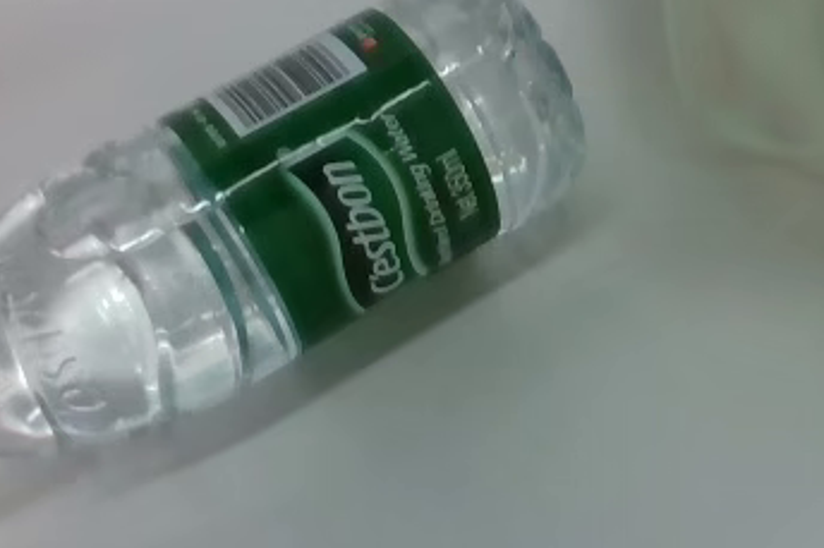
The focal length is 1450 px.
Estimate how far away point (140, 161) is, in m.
0.302
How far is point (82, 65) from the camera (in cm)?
39.2
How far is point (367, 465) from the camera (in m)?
0.328
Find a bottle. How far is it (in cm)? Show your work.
Pixel: (168, 271)
Edge pixels: (116, 142), (243, 386)
Apparent size = sqrt((243 - 116)^2 + (386 - 142)^2) = 275 px
True size ≈ 5.8 cm
Distance = focal length * true size / apparent size = 1450 * 5.8 / 275 = 30.6 cm
